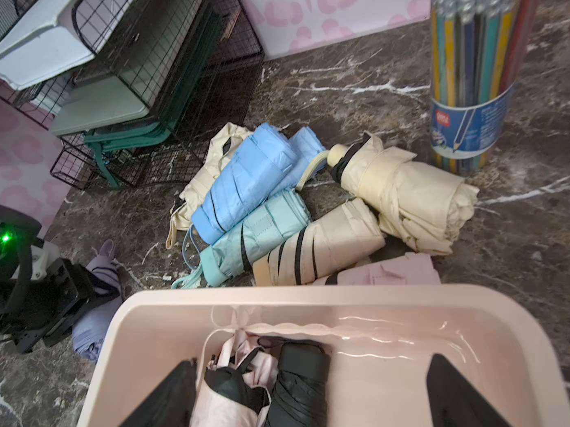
How far from the pink umbrella located at [225, 419] is the black umbrella located at [297, 397]? -> 6.4 cm
Looking at this photo, would you say the pale pink storage box located at [289, 294] is nearer to the camera than the black umbrella located at [297, 397]? (yes/no) -> yes
How much distance separates the camera from the spot at [133, 401]? -> 23.1 cm
What's the camera depth reading for the pink umbrella located at [225, 419]? -> 23.5 cm
Based on this photo, what's the distance between the spot at [170, 312] and the pale pink storage box located at [289, 294]? -> 11.9 cm
Compute the depth difference, the spot at [56, 196] minus the spot at [153, 84]. -> 34.0 cm
Estimate the camera's range to the spot at [453, 255]. -> 27.6 cm
